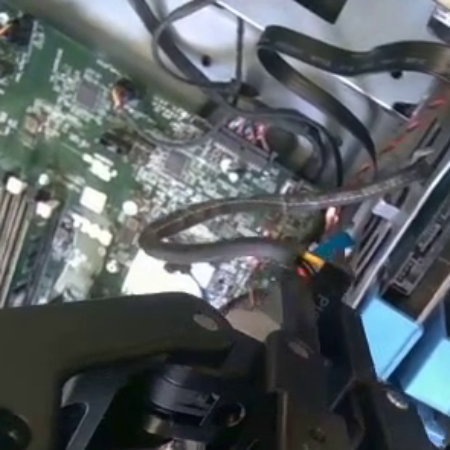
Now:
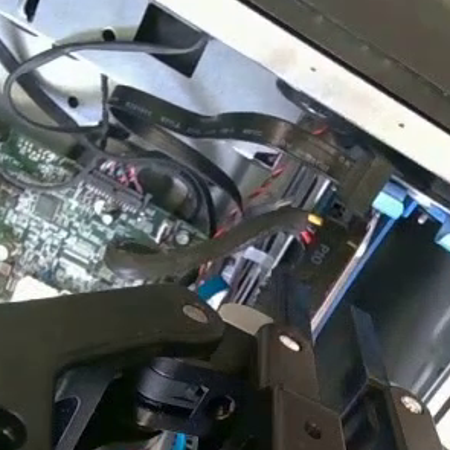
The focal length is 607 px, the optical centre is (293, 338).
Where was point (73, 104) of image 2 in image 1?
[207, 62]
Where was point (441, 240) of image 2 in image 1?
out of view
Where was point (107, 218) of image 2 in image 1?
[233, 176]
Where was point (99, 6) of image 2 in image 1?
out of view
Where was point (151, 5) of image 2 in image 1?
out of view
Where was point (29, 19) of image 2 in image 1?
out of view
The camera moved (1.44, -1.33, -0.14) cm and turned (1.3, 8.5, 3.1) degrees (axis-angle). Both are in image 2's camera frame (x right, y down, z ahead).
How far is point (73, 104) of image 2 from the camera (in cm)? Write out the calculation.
In image 1: (207, 62)
Lens distortion: small
With the camera's turn undone = (207, 62) rotated by (-1.3, -8.5, -3.1) degrees = (99, 77)
Shift in y = 77 - 104 = -27 px
Pixels from centre = 77 - 338 = -261 px
Depth = (focal length × move down - pixels from centre × move ahead) / shift = (607 × (-1.33) - (-261) × (-0.14)) / (-27) = (-807.31 - 36.54) / (-27) = -843.85 / (-27) = 31.3 cm
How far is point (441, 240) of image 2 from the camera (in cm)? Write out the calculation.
In image 1: out of view, so can't triangulate
Depth ≈ 18.9 cm
